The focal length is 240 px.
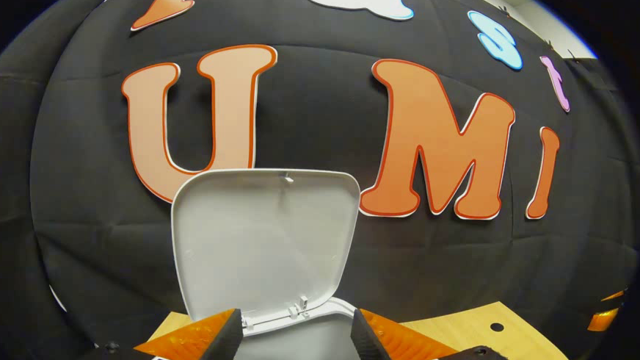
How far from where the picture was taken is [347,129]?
0.37 metres

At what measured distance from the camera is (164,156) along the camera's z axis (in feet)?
1.15

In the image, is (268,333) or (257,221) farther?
(268,333)

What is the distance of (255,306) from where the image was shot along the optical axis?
237 mm

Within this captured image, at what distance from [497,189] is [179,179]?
2.151ft

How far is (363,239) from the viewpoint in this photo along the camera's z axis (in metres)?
0.42

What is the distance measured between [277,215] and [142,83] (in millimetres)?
392

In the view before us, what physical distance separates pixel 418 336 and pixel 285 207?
176mm

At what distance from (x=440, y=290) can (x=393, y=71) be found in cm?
57.9

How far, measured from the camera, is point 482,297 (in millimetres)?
542

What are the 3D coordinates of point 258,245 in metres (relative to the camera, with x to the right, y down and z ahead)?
(-0.062, 0.074, 0.223)

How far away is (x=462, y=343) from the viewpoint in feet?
1.37

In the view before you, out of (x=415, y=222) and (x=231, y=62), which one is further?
(x=415, y=222)

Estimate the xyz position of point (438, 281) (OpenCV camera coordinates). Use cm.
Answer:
(30.5, 27.2, 48.2)

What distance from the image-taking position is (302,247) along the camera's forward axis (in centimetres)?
25.6

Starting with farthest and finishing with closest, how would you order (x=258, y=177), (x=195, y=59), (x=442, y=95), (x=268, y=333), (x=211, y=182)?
1. (x=442, y=95)
2. (x=195, y=59)
3. (x=268, y=333)
4. (x=258, y=177)
5. (x=211, y=182)

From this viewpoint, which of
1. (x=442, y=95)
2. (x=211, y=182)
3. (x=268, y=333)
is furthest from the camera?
(x=442, y=95)

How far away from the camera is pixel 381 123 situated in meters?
0.38

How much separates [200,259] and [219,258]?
0.76 inches

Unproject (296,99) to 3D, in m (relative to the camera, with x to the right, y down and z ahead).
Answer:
(-0.035, -0.146, 0.355)

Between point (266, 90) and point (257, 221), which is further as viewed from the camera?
point (266, 90)

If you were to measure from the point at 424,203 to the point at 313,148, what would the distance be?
0.779 ft

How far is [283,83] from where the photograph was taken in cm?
34.8
